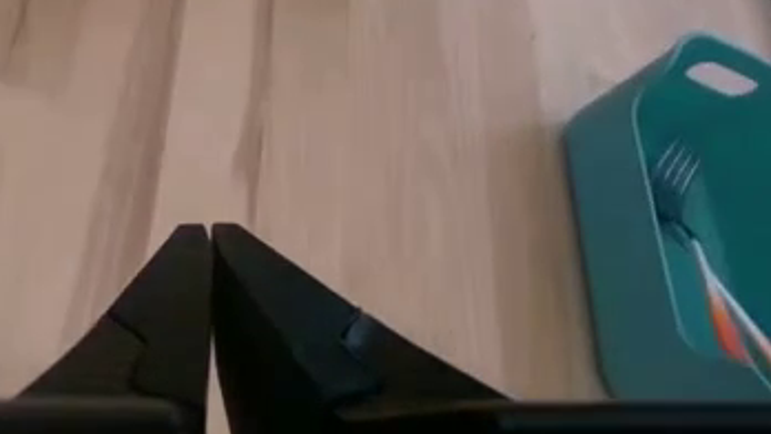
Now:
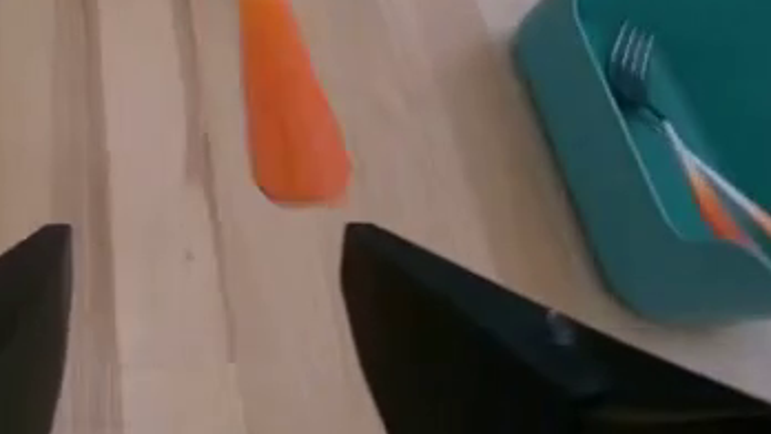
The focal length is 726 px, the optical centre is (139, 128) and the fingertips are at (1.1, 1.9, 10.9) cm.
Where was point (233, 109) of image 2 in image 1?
[292, 127]
